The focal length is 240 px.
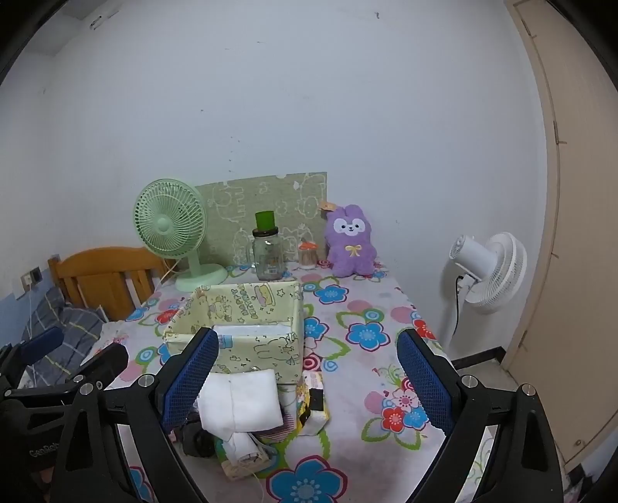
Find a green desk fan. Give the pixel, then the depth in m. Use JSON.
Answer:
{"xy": [172, 232], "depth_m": 0.519}

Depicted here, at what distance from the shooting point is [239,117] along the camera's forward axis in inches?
24.36

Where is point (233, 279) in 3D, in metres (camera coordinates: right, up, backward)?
(-0.220, -0.044, -0.681)

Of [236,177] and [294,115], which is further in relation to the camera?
[236,177]

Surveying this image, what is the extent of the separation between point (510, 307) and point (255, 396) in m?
1.311

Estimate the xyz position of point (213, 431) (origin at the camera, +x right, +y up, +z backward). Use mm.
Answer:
(-100, -177, -194)

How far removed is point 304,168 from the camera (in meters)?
0.688

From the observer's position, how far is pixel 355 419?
0.254 meters

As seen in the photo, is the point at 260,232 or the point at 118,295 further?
the point at 118,295

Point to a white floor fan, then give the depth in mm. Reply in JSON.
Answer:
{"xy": [491, 267], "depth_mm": 590}

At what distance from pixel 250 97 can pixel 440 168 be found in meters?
0.670

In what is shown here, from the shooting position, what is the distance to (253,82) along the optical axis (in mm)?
574

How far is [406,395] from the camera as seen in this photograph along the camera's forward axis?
0.902 ft

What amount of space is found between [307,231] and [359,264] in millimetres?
214

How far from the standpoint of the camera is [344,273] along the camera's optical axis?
64.3cm

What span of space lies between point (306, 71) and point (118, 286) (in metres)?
1.096

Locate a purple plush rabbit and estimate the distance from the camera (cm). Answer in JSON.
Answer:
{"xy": [350, 242], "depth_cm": 64.2}

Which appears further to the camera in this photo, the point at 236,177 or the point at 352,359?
the point at 236,177

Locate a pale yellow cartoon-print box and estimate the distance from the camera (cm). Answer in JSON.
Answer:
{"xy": [267, 348], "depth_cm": 28.5}

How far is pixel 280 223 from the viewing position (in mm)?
750

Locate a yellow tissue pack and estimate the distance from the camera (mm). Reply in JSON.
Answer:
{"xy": [313, 402], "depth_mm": 236}

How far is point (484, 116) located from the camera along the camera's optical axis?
1.933 feet
